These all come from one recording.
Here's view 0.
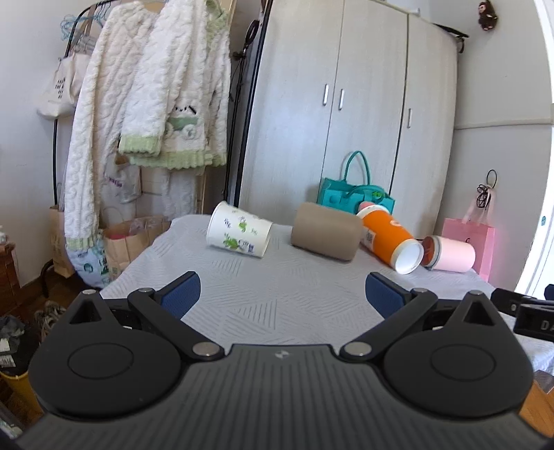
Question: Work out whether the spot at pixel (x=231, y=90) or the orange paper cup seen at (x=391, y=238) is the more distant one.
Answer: the spot at pixel (x=231, y=90)

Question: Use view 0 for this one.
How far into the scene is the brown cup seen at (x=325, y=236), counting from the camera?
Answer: 0.38 m

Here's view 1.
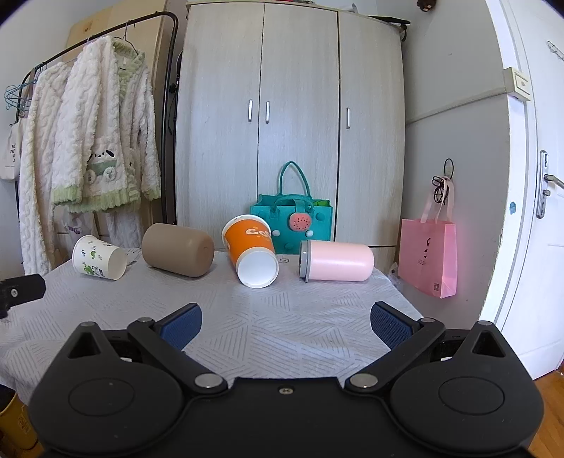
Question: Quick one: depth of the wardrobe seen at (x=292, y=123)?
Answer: 1.02 m

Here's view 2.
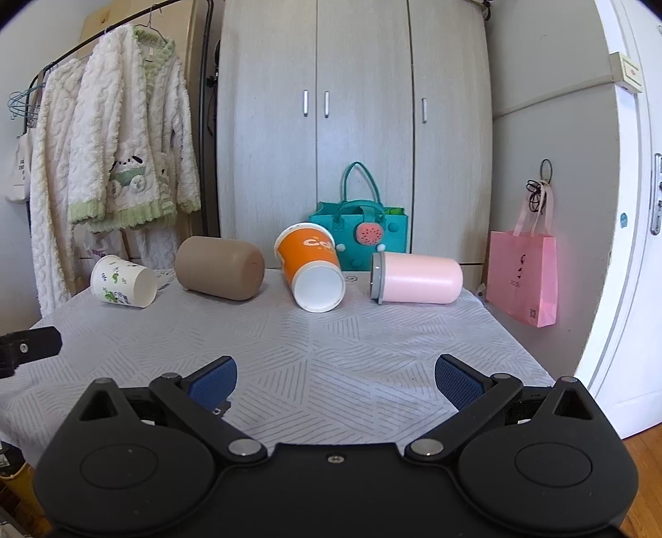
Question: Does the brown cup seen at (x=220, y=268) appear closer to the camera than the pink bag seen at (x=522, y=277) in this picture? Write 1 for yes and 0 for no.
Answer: 1

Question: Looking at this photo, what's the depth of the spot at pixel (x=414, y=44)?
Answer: 0.86 m

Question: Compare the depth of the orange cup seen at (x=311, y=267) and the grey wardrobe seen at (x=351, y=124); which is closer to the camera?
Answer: the orange cup

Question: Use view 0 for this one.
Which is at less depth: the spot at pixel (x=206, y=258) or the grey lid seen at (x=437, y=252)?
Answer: the spot at pixel (x=206, y=258)

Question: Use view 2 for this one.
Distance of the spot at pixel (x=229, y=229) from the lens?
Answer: 1.05 m

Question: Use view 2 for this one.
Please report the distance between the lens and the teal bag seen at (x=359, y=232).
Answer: 0.88 m

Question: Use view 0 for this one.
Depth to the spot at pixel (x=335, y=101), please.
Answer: 1.03 m

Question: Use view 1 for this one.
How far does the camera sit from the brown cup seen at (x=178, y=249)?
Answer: 0.37 m

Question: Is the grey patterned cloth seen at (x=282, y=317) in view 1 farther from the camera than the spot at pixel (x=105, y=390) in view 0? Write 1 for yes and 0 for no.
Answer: 1

